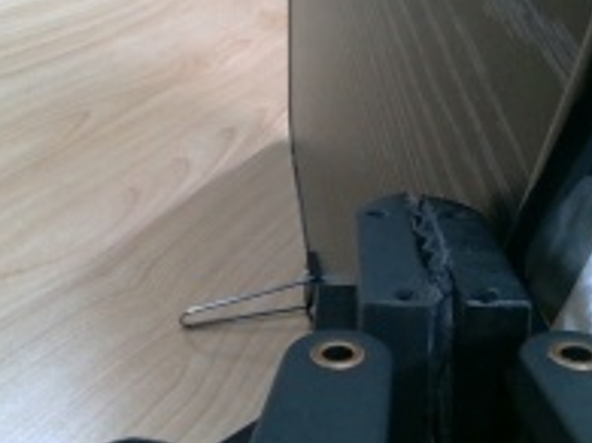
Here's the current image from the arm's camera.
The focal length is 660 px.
(1) Give me the direct distance from the spot at (x=204, y=77) to the spot at (x=523, y=183). Use mm.
Solution: 410 millimeters
(2) distance from camera to the spot at (x=538, y=80) (mm)?
Solution: 76 millimeters
(3) What distance separates the spot at (x=523, y=183) from the camera (mm)?
Solution: 83 millimeters
(4) Distance from camera to the spot at (x=204, y=77): does it exceed 900 millimeters?
Solution: no
(5) Depth check: which is nearer the camera, the spot at (x=505, y=347) or the spot at (x=311, y=138)?
Solution: the spot at (x=505, y=347)
